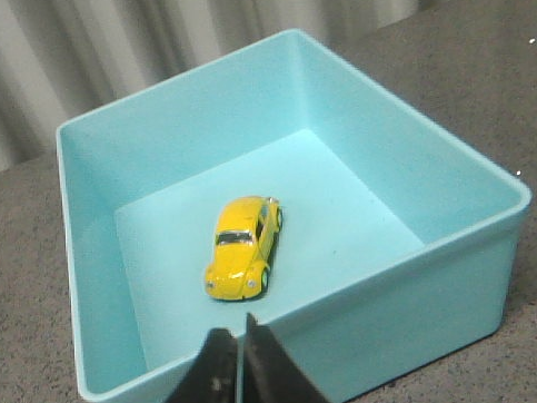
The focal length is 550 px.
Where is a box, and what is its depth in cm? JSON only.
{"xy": [391, 269], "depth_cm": 25.9}
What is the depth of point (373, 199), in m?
0.45
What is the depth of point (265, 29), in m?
0.69
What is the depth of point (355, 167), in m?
0.47
